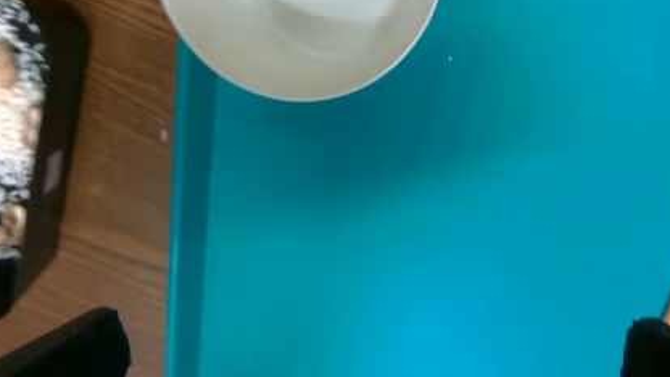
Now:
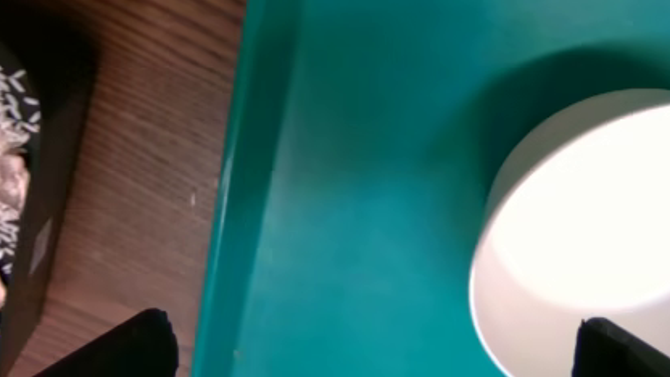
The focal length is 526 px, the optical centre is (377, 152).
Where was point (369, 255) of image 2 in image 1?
[296, 168]
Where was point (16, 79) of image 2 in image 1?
[37, 51]
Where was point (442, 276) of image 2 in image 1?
[354, 181]
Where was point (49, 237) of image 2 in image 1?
[59, 170]
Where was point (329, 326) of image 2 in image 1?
[274, 235]
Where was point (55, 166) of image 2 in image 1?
[61, 104]
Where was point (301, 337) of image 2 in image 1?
[255, 248]
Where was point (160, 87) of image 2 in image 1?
[135, 49]
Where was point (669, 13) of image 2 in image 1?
out of view
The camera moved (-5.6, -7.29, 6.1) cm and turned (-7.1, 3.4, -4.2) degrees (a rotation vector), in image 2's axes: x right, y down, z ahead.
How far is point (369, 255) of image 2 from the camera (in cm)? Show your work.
Match in image 1: (296, 168)
Lens distortion: small
With the camera's turn undone = (296, 168) rotated by (7.1, -3.4, 4.2) degrees = (265, 95)
Parallax in y = 95 - 255 = -160 px
Pixels from centre = 95 - 152 = -57 px
Depth = (focal length × move down - pixels from centre × move ahead) / parallax = (526 × (-7.29) - (-57) × 6.1) / (-160) = (-3834.54 - (-347.7)) / (-160) = -3486.84 / (-160) = 21.8 cm
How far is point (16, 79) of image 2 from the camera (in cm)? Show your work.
Match in image 1: (37, 51)
Lens distortion: small
With the camera's turn undone = (37, 51) rotated by (7.1, -3.4, 4.2) degrees = (-11, -53)
Parallax in y = -53 - 79 = -132 px
Pixels from centre = -53 - 152 = -205 px
Depth = (focal length × move down - pixels from centre × move ahead) / parallax = (526 × (-7.29) - (-205) × 6.1) / (-132) = (-3834.54 - (-1250.5)) / (-132) = -2584.04 / (-132) = 19.6 cm
